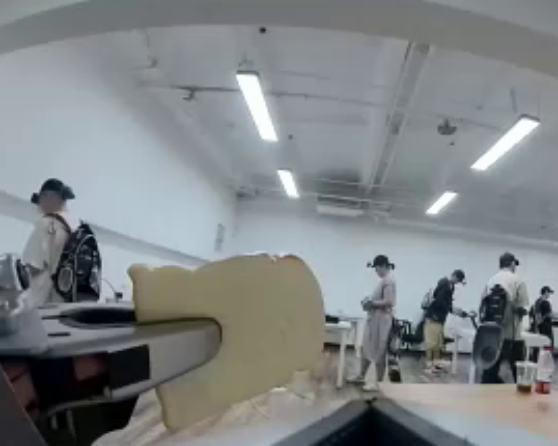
How far is the spot at (281, 90) from me, looking through this camera? Round it. 3.8 meters
Depth of the spot at (322, 376) from the viewer? Round it. 3.9 meters
Find the depth of the spot at (532, 135). Round it. 3.4 meters
The spot at (386, 299): more than 7 meters from the lens or not? Return a boolean. false
What's the depth to the spot at (127, 212)? Round it. 3.9 meters
